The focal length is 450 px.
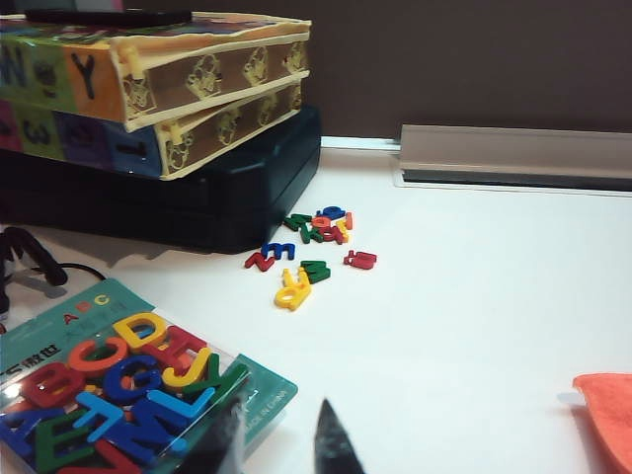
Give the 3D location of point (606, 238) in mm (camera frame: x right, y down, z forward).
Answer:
(303, 0, 484)

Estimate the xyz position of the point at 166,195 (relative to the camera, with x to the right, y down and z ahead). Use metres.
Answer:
(-0.146, -0.040, 0.415)

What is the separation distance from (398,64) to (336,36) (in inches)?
3.88

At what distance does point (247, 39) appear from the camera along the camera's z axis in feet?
1.33

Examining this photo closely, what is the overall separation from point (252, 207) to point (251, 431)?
22.9 cm

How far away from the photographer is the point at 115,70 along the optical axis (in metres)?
0.30

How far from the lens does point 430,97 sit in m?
0.68

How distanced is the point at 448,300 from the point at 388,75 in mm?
407

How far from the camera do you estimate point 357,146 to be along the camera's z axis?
717mm

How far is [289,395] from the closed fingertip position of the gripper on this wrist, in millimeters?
173

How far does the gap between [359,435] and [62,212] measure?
0.38 m

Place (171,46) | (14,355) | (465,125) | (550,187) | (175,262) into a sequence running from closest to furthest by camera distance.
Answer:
(14,355) → (171,46) → (175,262) → (550,187) → (465,125)

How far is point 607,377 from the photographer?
281 millimetres

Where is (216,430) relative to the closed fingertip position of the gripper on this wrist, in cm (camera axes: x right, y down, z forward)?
(-1.1, -0.2, -1.0)

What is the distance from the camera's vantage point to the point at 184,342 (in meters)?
0.28

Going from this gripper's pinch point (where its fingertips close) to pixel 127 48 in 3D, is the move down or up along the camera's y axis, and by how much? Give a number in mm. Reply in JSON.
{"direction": "up", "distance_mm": 165}

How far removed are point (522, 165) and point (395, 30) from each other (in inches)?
10.71

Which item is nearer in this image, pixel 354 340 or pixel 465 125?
pixel 354 340

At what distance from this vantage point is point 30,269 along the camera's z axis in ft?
1.34

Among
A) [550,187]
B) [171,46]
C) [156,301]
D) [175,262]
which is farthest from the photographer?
[550,187]

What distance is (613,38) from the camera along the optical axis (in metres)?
0.62

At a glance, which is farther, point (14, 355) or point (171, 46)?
point (171, 46)

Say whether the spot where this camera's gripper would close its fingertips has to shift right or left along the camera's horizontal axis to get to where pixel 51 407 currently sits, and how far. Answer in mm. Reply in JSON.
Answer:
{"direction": "left", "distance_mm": 131}

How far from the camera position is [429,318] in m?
0.36

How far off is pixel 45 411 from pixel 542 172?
0.66 metres

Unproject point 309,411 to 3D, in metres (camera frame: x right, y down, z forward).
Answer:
(-0.009, 0.108, 0.281)

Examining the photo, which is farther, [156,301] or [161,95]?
[156,301]
